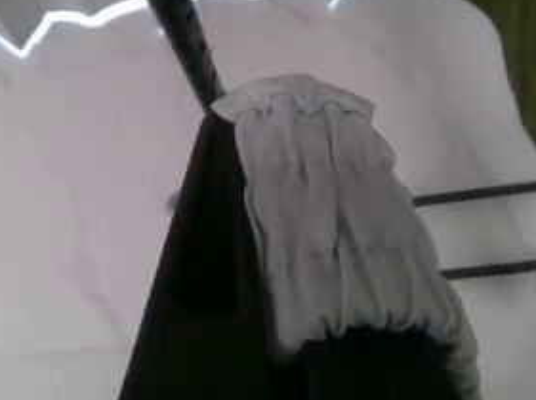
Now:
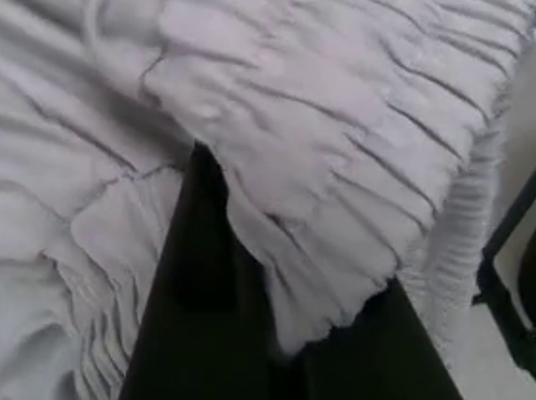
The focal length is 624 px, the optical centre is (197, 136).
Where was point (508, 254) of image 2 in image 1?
out of view
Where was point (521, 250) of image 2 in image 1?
out of view
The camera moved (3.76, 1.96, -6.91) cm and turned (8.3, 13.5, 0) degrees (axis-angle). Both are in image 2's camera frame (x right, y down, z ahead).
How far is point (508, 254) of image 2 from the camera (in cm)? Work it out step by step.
Same point in image 1: out of view, so can't triangulate
Depth ≈ 121.9 cm
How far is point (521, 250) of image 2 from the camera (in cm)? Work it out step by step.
Same point in image 1: out of view, so can't triangulate
Depth ≈ 121.0 cm
